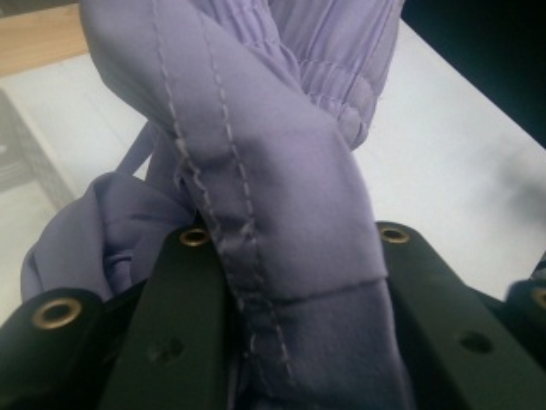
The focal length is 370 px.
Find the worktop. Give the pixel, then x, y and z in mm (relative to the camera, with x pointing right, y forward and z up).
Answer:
[456,161], at (241, 498, 57)

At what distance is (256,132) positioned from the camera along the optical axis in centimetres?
6.6

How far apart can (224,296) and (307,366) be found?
0.019 meters

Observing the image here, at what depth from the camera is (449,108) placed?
0.549m

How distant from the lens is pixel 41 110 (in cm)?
33.9

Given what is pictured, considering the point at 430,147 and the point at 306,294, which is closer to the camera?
the point at 306,294

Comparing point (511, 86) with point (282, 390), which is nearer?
point (282, 390)

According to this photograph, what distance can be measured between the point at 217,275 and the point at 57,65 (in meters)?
0.397

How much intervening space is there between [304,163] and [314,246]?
0.015 meters

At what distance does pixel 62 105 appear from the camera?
348 mm

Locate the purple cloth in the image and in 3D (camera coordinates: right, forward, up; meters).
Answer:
(260, 135), at (-0.002, 0.066, 0.012)

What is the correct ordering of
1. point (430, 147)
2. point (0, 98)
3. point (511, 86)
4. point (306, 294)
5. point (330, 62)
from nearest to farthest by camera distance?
point (306, 294)
point (330, 62)
point (0, 98)
point (430, 147)
point (511, 86)

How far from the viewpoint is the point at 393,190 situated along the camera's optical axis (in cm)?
43.6

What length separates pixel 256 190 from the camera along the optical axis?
0.066m

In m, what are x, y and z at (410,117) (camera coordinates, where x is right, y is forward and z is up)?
(0.186, 0.512, 0.119)

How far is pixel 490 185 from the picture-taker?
0.496m

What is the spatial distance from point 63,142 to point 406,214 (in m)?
0.363

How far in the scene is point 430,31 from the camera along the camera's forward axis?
0.708m

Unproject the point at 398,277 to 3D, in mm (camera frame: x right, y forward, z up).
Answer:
(23, 69, -13)
